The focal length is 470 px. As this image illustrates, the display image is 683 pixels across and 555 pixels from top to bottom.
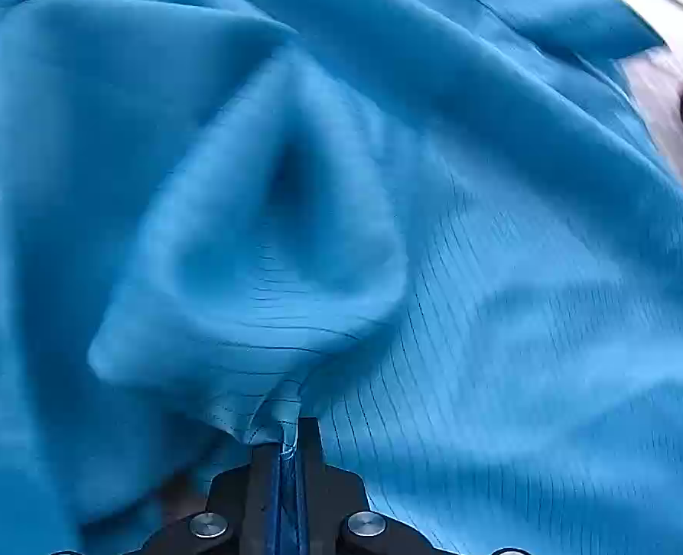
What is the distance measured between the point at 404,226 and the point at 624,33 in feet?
0.642

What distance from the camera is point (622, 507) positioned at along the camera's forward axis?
13.5 cm

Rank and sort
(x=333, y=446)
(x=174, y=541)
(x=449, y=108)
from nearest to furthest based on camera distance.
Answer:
(x=174, y=541), (x=333, y=446), (x=449, y=108)

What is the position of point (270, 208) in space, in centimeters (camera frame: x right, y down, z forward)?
(-2.2, -2.2, 14.7)

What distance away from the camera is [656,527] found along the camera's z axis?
0.135m

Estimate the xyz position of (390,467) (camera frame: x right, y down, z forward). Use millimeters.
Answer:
(15, 53, 125)

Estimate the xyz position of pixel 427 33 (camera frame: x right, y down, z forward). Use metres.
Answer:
(0.037, -0.100, 0.173)

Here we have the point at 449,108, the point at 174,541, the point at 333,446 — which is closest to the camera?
the point at 174,541

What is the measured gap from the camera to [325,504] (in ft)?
0.273

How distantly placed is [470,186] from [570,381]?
0.268 feet

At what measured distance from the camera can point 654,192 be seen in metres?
0.175

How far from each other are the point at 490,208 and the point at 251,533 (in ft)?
0.469

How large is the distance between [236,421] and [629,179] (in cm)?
18.4

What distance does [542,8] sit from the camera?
0.217 metres

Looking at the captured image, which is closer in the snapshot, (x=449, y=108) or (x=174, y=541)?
(x=174, y=541)

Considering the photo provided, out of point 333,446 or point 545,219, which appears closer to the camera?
point 333,446

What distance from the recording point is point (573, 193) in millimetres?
179

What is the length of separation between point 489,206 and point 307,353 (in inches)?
3.90

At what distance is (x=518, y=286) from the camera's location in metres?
0.163

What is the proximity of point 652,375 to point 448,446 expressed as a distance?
0.103 m

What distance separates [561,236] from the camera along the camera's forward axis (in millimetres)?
178

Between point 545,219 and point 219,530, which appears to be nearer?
point 219,530

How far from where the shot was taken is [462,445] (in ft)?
0.432
